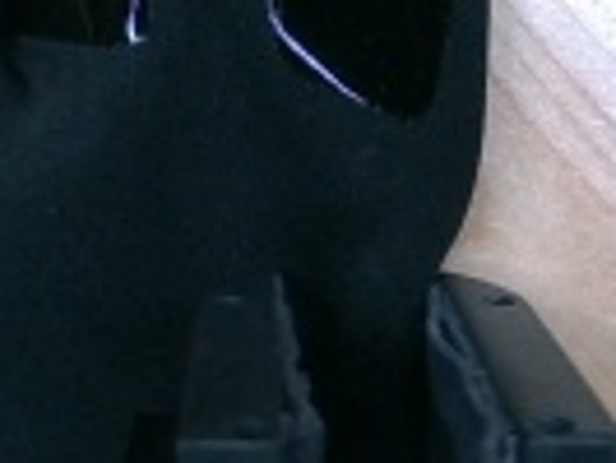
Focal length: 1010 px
distance camera pixel [567, 81]
[a] 182 mm [b] 110 mm [c] 302 mm [d] 67 mm
Answer:
b
depth from camera for pixel [530, 252]
[a] 110 mm [b] 36 mm [c] 63 mm [d] 191 mm
Answer:
a
Please tell me the depth of pixel [201, 53] as seen from the camera.
[a] 143 mm [b] 88 mm
Answer:
b
Which is further off, pixel [382, 405] or pixel [497, 39]?
[a] pixel [497, 39] [b] pixel [382, 405]
Answer:
a
Does pixel [386, 247] fall at a range of less than 50 mm from the camera?
[a] Yes [b] No
Answer:
b
I want to know how far pixel [113, 395] is from the camera.
[a] 237 mm [b] 89 mm [c] 145 mm
Answer:
b
